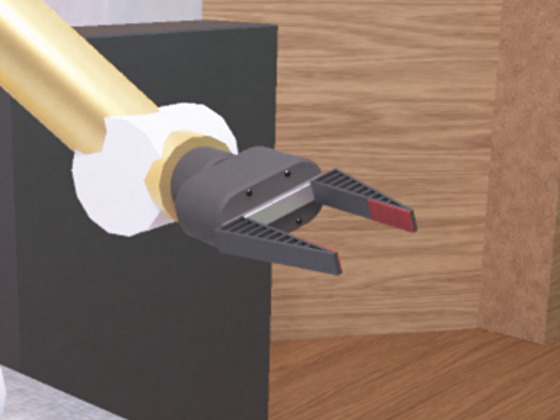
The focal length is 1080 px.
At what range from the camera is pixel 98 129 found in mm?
861

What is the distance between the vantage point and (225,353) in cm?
222.3

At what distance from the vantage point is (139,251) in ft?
6.503

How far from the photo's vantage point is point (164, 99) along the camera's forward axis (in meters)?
1.967

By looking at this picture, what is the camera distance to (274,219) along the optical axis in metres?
0.766

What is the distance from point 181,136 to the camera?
84.8cm
